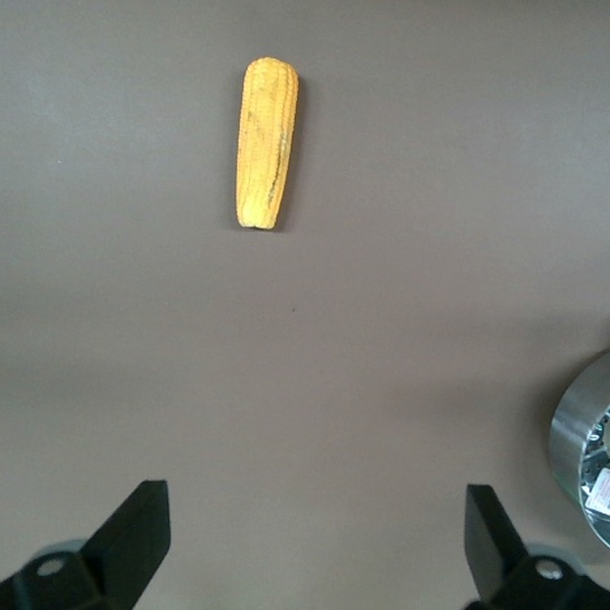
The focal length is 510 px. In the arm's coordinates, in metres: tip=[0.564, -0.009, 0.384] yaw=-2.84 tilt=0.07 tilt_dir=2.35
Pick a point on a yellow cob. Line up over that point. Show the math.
Yellow cob: pixel (269, 94)
Going straight down, the gripper lands at: (329, 303)
Gap right in the picture ~ -0.050 m
Gap up in the picture ~ 0.200 m
Picture right, in the arm's axes = (cos(yaw), sin(yaw)) = (cos(-2.84), sin(-2.84)) = (-0.955, -0.297)
Picture up, in the arm's axes = (-sin(yaw), cos(yaw)) = (0.297, -0.955)
Move = gap right * picture right + gap up * picture up = -0.050 * (-0.955, -0.297) + 0.200 * (0.297, -0.955) = (0.107, -0.176) m
Goal = tip + move = (0.564, -0.009) + (0.107, -0.176) = (0.671, -0.185) m
Length of the move = sqrt(0.107**2 + (-0.176)**2) = 0.206 m
Already lined up (within 0.02 m)? 0.206 >= 0.02, so no
